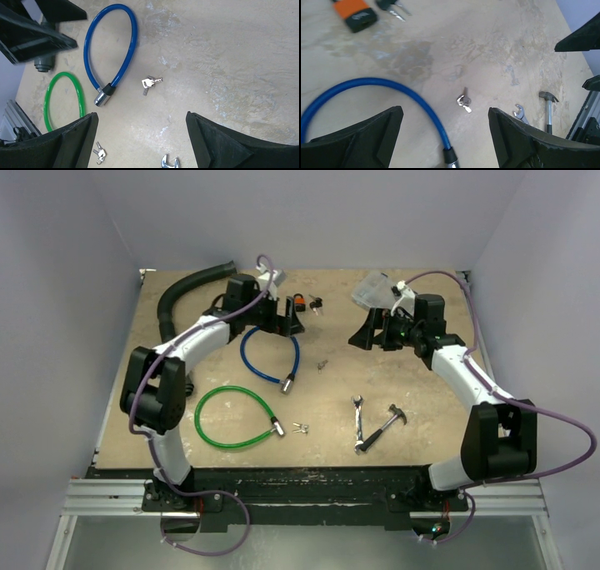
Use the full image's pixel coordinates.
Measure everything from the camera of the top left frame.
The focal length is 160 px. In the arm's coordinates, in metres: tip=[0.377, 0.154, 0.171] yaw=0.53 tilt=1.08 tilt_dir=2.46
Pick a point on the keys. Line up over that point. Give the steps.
Keys: pixel (101, 153)
Going straight down, the gripper lands at: (192, 108)
Offset right in the image ≈ -0.218 m
Offset up in the image ≈ -0.107 m
Image right, in the arm's axes = (cos(yaw), sin(yaw)) = (cos(0.53), sin(0.53)) = (0.863, 0.506)
Image up, in the arm's axes = (-sin(yaw), cos(yaw)) = (-0.506, 0.863)
Move = offset right × image right + offset up × image up = -0.218 × (0.863, 0.506) + (-0.107) × (-0.506, 0.863) = (-0.134, -0.203) m
New position = tip + move = (0.377, 0.154) + (-0.134, -0.203) = (0.243, -0.049) m
Distance to move = √((-0.134)² + (-0.203)²) = 0.243 m
Already lined up (within 0.02 m)? 0.243 ≥ 0.02, so no
